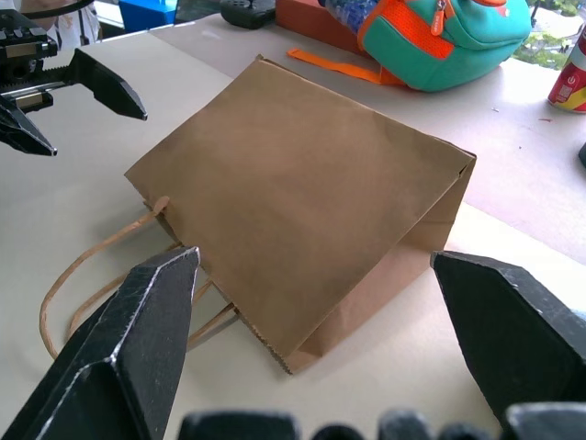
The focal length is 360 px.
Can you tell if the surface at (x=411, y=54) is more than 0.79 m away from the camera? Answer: No
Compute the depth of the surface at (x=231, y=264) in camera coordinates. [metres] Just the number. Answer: 0.204
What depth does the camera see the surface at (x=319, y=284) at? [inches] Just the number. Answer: 7.2
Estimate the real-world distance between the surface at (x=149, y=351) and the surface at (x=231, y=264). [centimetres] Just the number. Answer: 13.8
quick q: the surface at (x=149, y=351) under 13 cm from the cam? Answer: Yes
